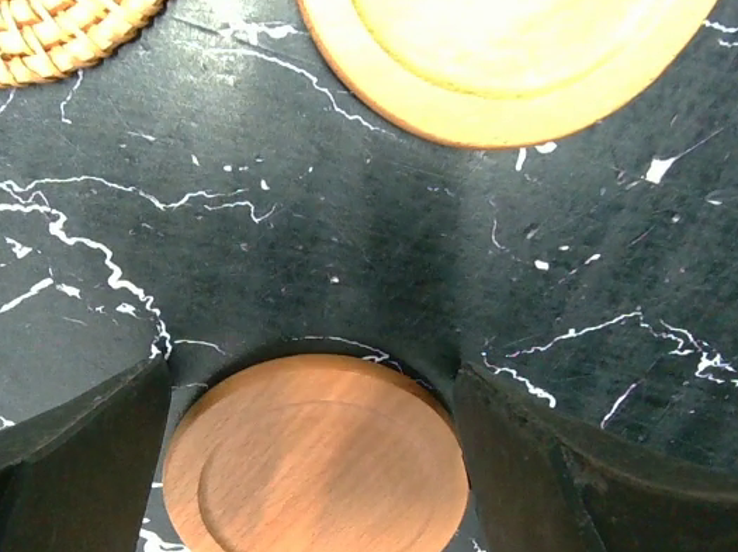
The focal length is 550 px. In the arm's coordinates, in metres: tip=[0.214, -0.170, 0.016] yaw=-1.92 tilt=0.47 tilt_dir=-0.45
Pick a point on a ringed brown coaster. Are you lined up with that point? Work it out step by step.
Ringed brown coaster: at (315, 476)
Where the gripper would land: (309, 375)
Offset right in the image ≈ 0.002 m
Offset up in the image ≈ -0.028 m
Image right, in the arm's axes = (cos(yaw), sin(yaw)) = (cos(-1.92), sin(-1.92)) = (-0.342, -0.940)
Image up, in the arm's axes = (-sin(yaw), cos(yaw)) = (0.940, -0.342)
Move = offset right × image right + offset up × image up = 0.002 × (-0.342, -0.940) + (-0.028) × (0.940, -0.342) = (-0.027, 0.008) m
New position = tip + move = (0.214, -0.170) + (-0.027, 0.008) = (0.187, -0.162) m
Length of the move = √((-0.027)² + 0.008²) = 0.028 m
Lined up (within 0.02 m)? 0.028 ≥ 0.02, so no
